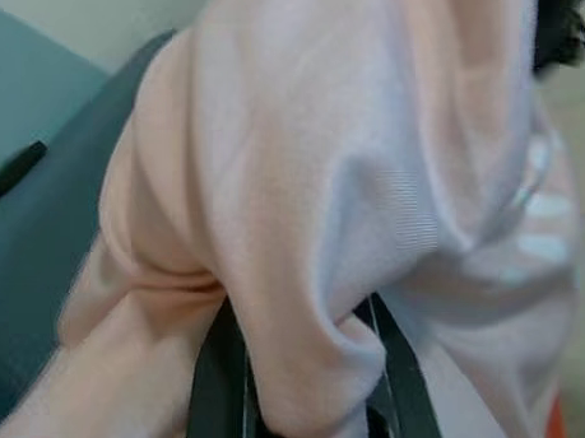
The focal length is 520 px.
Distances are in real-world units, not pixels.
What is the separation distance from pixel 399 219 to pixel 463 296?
50 mm

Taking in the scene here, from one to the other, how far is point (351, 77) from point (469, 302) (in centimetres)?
6.4

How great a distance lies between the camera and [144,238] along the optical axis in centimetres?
9.9

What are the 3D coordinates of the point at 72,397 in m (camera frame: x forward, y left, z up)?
(0.100, 0.043, -0.035)

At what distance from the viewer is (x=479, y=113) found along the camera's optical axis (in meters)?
0.10

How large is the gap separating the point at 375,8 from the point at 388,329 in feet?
0.18

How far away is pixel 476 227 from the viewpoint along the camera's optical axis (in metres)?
0.10

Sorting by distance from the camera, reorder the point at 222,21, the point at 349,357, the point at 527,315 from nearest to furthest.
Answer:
the point at 349,357 < the point at 222,21 < the point at 527,315

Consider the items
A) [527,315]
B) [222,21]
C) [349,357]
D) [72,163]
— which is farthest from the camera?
[72,163]

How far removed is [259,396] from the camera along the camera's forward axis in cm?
6.8

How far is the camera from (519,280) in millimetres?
131

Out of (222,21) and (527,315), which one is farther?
(527,315)

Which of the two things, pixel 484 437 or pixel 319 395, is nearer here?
pixel 319 395

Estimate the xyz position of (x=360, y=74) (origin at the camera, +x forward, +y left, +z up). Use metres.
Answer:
(0.079, -0.010, 0.022)

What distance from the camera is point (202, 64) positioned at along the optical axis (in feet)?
0.29

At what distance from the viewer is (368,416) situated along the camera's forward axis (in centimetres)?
6.7

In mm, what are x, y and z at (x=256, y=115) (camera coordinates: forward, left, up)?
(76, 5, 15)

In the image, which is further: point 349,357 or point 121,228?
point 121,228

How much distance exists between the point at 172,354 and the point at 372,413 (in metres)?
0.04

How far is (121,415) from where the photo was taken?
0.287 ft

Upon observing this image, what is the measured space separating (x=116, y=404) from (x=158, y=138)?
0.05 meters

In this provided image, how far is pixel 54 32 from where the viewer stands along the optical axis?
84.7 cm

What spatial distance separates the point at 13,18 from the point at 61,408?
0.89 m
